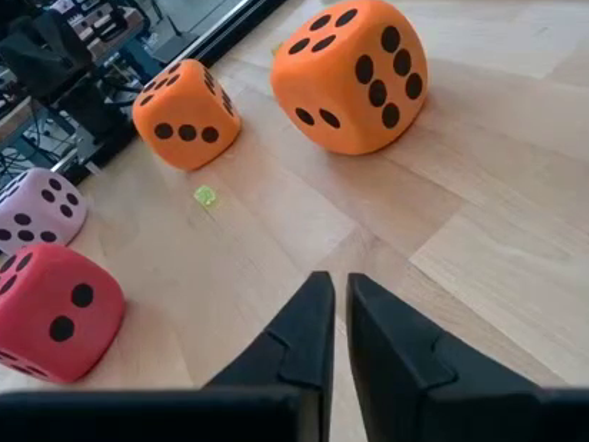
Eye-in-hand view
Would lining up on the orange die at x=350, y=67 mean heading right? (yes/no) Yes.
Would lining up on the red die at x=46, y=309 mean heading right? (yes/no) No.
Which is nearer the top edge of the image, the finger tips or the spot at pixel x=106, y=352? The finger tips.
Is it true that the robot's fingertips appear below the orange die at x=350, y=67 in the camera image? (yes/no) Yes.
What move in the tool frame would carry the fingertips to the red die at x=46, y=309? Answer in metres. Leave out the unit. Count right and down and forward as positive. [-0.186, 0.118, 0.179]
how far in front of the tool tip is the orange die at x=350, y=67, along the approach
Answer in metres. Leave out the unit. 0.199
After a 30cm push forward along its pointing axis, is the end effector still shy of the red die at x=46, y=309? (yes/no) No.
